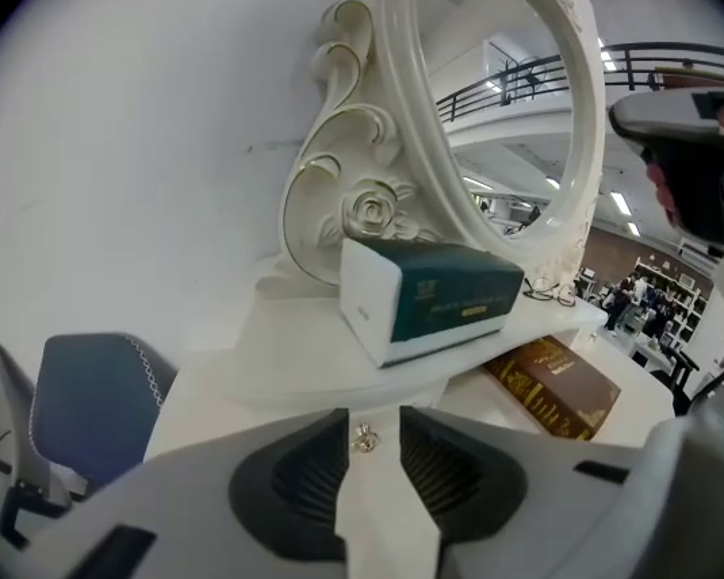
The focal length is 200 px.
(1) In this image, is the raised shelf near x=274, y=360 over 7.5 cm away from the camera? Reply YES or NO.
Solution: YES
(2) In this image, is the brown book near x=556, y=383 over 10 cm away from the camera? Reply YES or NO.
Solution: YES
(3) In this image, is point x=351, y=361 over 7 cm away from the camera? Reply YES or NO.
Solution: YES
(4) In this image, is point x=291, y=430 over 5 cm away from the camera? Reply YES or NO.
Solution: YES
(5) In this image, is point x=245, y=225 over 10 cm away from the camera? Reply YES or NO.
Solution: YES
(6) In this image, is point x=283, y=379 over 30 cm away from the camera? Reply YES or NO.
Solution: NO
